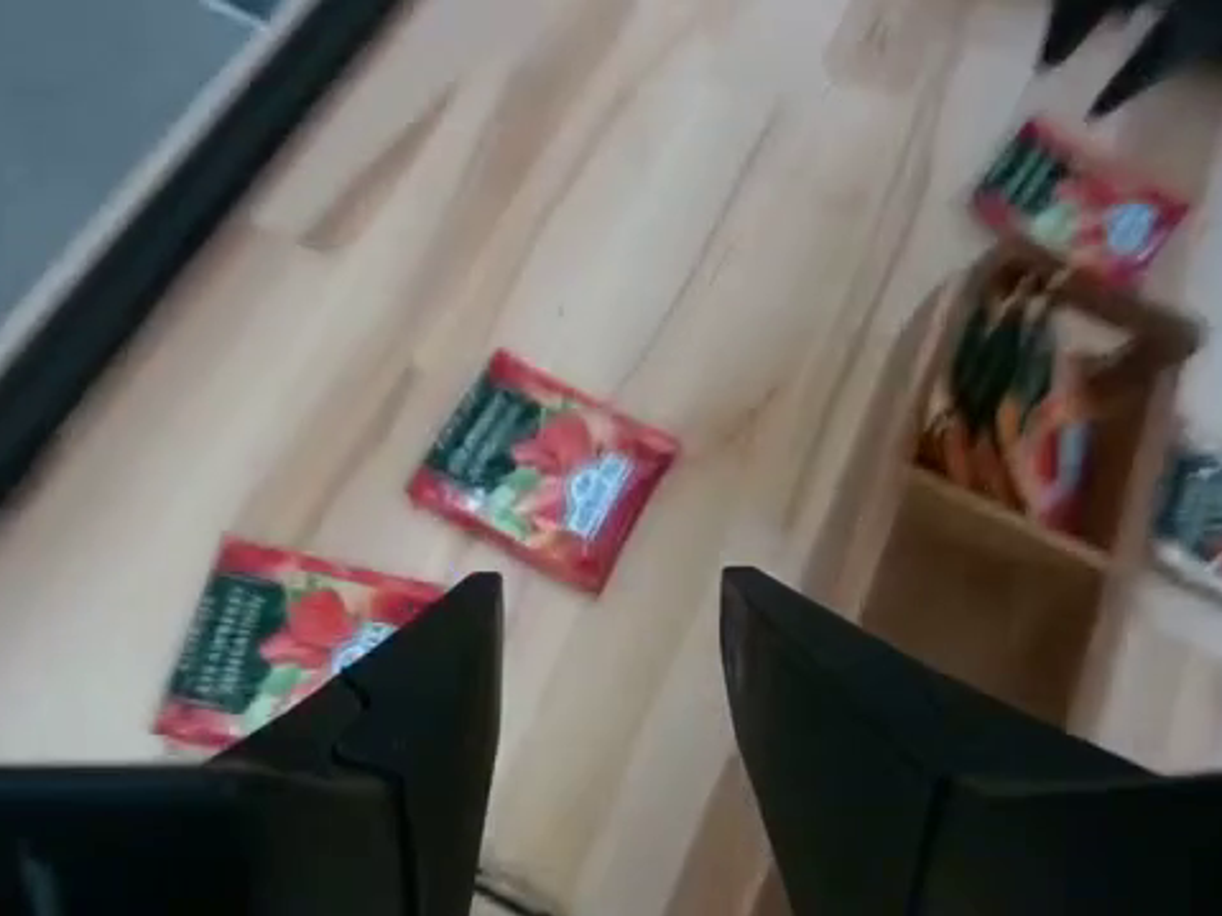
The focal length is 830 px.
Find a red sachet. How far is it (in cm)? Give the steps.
Location: (544, 468)
Edges: (451, 418), (637, 519)
Size in pixels = √((637 − 451)² + (519 − 418)²) = 212 px
True size ≈ 7.5 cm
Distance from the camera = focal length × true size ÷ size in pixels = 830 × 7.5 ÷ 212 = 29.4 cm
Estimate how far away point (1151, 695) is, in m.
0.27
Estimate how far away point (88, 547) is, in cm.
27.5
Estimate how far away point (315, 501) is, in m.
0.28
